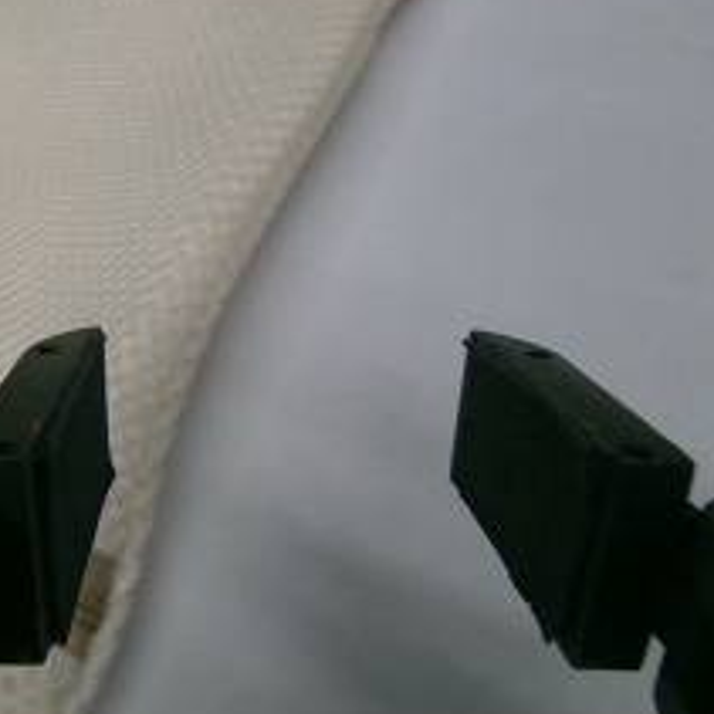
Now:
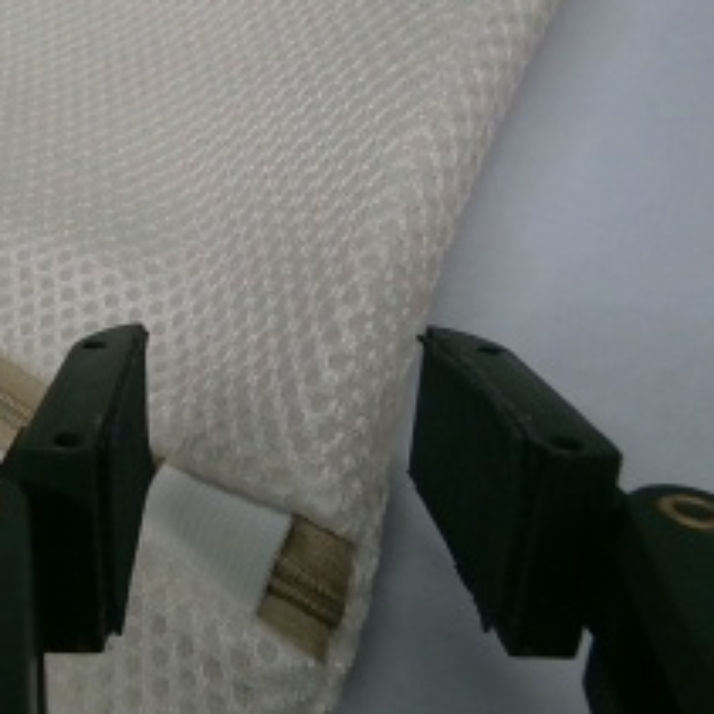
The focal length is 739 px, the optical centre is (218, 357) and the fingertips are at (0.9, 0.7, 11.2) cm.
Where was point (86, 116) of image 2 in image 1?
out of view
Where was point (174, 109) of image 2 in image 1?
[16, 217]
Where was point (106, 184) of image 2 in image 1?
out of view
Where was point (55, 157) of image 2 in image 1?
out of view
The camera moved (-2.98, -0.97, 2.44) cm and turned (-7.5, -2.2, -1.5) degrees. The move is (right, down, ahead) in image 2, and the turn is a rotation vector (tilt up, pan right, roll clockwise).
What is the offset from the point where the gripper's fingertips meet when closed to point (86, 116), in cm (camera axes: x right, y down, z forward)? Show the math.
Match in image 1: out of view, so can't triangulate
Depth: about 16.6 cm
Right of the camera = (x - centre x) * depth / focal length = (86 - 218) * 16.6 / 739 = -3.0 cm
Down from the camera = (y - centre y) * depth / focal length = (116 - 357) * 16.6 / 739 = -5.4 cm
Offset = (right, down, depth) - fingertips = (-3.0, -5.4, 16.6) - (0.9, 0.7, 11.2) = (-3.9, -6.1, 5.4) cm
Between the fingers? no
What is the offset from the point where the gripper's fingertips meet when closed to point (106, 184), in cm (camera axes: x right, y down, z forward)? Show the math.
Match in image 1: out of view, so can't triangulate
Depth: about 15.0 cm
Right of the camera = (x - centre x) * depth / focal length = (106 - 218) * 15.0 / 739 = -2.3 cm
Down from the camera = (y - centre y) * depth / focal length = (184 - 357) * 15.0 / 739 = -3.5 cm
Offset = (right, down, depth) - fingertips = (-2.3, -3.5, 15.0) - (0.9, 0.7, 11.2) = (-3.2, -4.2, 3.8) cm
Between the fingers? no
